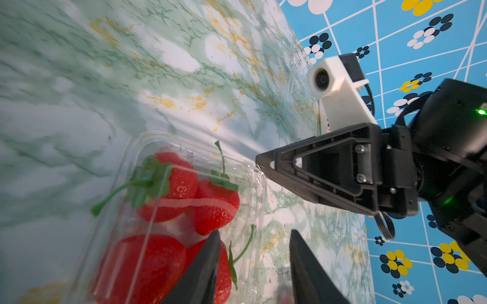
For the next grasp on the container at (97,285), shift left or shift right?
For the container at (97,285), it's left.
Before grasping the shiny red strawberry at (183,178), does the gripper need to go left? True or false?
true
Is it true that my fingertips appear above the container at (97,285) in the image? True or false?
True.
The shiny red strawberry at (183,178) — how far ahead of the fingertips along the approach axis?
1.5 inches ahead.
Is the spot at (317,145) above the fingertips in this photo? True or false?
True.
